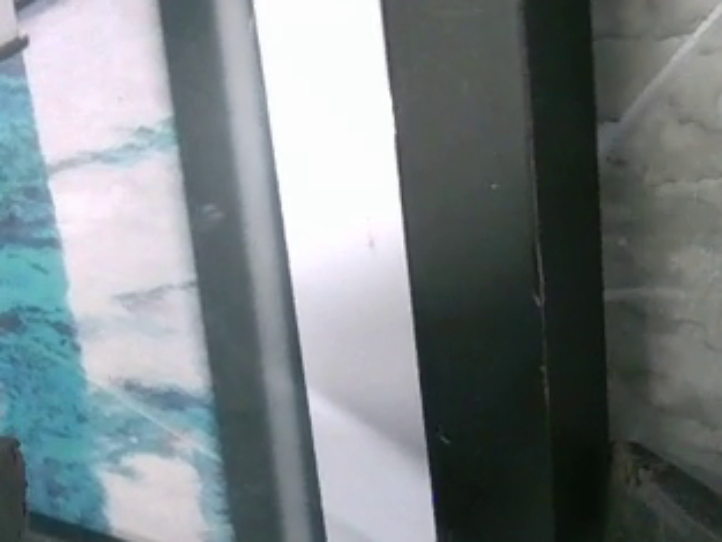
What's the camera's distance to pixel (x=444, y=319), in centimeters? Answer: Roughly 15.0 cm.
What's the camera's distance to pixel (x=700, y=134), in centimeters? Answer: Roughly 13.2 cm.
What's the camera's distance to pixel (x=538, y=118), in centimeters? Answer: Roughly 13.3 cm.
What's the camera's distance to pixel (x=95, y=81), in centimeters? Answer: Roughly 18.7 cm.
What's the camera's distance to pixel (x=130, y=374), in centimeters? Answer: Roughly 20.5 cm.
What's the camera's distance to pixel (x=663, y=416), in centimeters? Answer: Roughly 14.5 cm.
